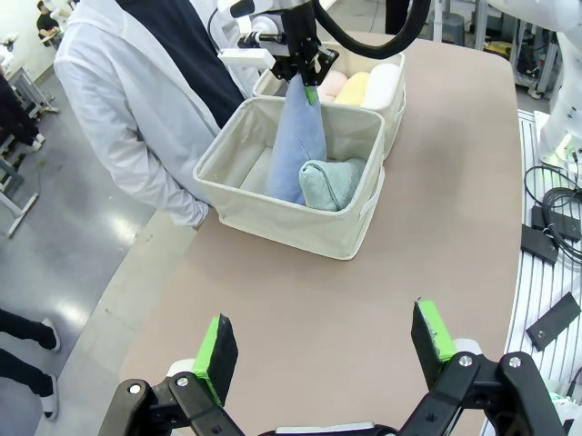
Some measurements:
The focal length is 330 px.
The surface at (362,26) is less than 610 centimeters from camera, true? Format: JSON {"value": true}
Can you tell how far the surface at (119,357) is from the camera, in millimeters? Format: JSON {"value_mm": 1398}
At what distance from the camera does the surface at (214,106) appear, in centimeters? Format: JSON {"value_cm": 71}
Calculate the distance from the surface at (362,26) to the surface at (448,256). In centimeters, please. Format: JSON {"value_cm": 292}
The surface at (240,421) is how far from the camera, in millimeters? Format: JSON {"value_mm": 437}
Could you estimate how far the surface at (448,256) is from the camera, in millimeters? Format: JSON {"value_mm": 514}
